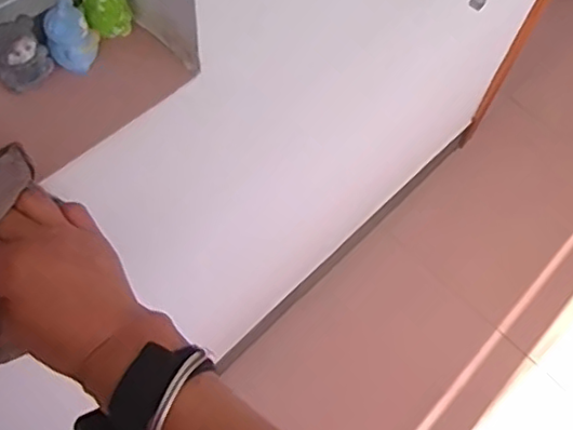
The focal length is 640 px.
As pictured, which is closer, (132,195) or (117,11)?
(117,11)

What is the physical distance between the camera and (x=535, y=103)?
6.000ft

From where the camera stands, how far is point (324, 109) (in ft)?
2.955

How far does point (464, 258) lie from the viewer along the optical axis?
62.53 inches

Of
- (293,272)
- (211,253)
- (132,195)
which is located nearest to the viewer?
(132,195)

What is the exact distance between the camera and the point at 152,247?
34.44 inches

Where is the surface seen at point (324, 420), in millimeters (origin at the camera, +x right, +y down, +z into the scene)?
(88, 447, 1436)

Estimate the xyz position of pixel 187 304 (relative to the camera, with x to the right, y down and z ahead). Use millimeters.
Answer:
(-154, 139, 1040)

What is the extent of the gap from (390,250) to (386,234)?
0.041 meters

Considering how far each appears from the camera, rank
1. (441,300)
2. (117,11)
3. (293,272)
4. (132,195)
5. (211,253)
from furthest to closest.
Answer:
(441,300)
(293,272)
(211,253)
(132,195)
(117,11)

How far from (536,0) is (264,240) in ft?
2.368

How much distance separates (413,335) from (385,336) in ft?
0.214

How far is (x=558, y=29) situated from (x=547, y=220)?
74.5cm

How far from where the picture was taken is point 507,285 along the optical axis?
154.1cm

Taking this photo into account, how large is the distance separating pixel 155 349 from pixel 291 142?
55.5 cm

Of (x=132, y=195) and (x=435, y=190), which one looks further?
(x=435, y=190)

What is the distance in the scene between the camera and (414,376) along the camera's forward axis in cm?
144.8

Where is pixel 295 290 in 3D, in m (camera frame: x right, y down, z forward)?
(0.023, 0.161, 1.413)

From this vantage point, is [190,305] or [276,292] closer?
[190,305]

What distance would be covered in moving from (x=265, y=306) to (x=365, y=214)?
12.42 inches

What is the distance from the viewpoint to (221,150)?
33.28 inches

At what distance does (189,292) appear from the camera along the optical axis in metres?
1.022

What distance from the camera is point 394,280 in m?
1.555
